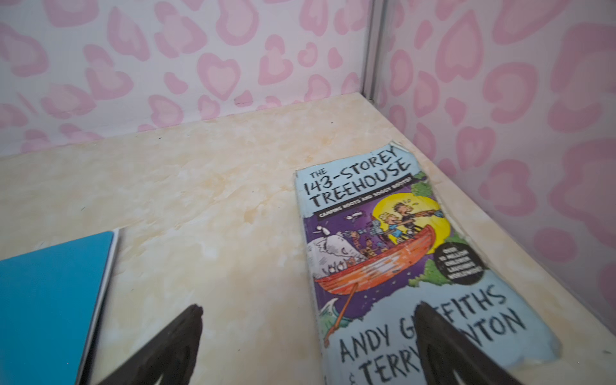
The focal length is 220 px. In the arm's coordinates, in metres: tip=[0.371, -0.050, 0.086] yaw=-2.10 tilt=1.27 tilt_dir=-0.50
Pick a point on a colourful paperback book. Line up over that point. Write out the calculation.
Colourful paperback book: at (390, 257)
Where the gripper would land: (313, 359)
Error right in the image ≈ 0.064 m
Error up in the image ≈ 0.055 m
Image right, in the arm's axes = (cos(yaw), sin(yaw)) = (cos(-2.10), sin(-2.10)) = (-0.505, -0.863)
Image up, in the arm's axes = (-sin(yaw), cos(yaw)) = (0.863, -0.505)
Move = error right × image right + error up × image up = 0.064 × (-0.505, -0.863) + 0.055 × (0.863, -0.505) = (0.015, -0.083) m
Target = tip + move = (0.371, -0.050) + (0.015, -0.083) = (0.386, -0.133) m
Distance to move = √(0.015² + (-0.083)²) = 0.084 m
Lined up before moving (within 0.02 m)? 0.084 ≥ 0.02, so no
